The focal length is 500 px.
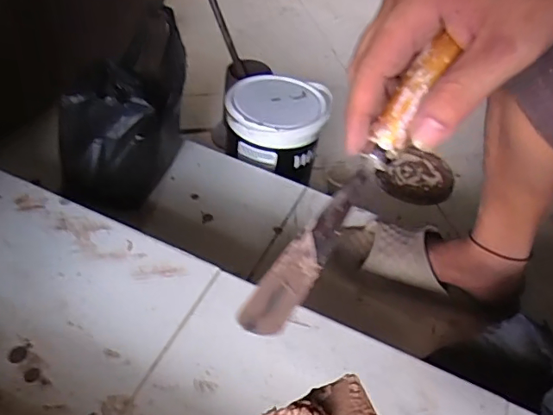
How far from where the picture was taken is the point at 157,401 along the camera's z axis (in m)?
0.417

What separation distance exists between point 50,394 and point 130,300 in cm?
10.9

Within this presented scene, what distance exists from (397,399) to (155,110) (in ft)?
1.504

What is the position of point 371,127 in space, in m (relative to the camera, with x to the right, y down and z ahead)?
(0.048, -0.041, 0.256)

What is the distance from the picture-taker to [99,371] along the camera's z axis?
1.407 feet

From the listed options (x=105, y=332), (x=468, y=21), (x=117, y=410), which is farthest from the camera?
(x=105, y=332)

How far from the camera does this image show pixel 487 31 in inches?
8.96

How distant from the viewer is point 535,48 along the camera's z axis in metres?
0.224

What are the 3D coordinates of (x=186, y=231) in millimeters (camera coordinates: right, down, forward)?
(-132, 36, 730)

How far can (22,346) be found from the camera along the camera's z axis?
1.432ft

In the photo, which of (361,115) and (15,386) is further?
(15,386)

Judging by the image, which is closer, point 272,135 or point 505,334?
point 505,334

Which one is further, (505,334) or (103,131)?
(103,131)

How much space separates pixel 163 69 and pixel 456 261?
18.63 inches

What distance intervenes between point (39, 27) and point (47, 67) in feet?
0.239

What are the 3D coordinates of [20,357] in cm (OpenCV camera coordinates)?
(-22.4, 13.1, 43.0)

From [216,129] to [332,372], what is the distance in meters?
0.803

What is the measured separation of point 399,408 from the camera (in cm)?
44.1

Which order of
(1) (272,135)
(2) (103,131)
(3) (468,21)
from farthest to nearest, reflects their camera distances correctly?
(1) (272,135)
(2) (103,131)
(3) (468,21)

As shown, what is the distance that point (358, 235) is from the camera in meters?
0.730

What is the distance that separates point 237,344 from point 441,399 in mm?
192

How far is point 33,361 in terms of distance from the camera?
429 mm

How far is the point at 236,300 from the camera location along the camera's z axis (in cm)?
49.1
